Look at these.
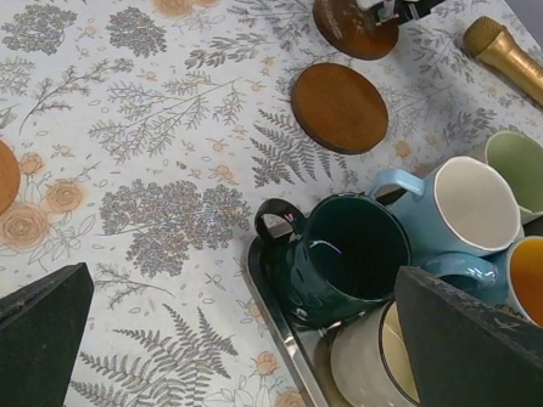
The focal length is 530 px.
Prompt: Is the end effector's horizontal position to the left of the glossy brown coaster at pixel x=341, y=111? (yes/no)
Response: Yes

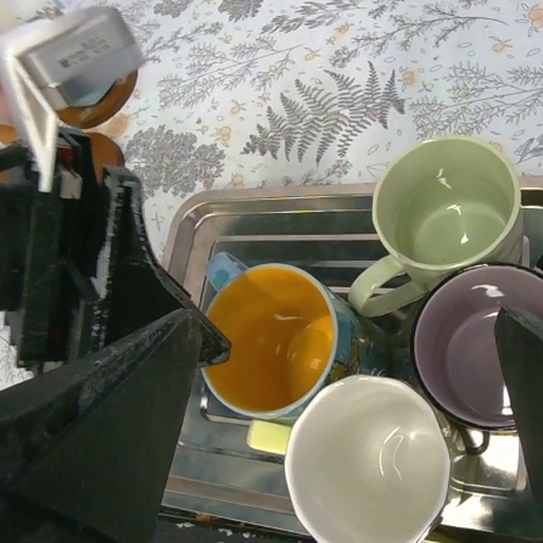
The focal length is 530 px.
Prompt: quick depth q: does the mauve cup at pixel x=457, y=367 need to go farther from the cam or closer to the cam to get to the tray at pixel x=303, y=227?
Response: Farther

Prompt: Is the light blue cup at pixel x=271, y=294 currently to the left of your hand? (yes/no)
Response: Yes

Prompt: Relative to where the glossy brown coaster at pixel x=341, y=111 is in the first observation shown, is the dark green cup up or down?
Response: Down

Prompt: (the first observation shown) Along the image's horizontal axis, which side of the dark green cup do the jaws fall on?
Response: Left

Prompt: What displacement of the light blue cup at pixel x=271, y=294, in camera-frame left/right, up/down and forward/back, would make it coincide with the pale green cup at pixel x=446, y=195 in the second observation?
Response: Right 118 millimeters; up 67 millimeters; forward 58 millimeters

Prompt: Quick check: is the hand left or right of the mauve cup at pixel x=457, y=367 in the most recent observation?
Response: Left

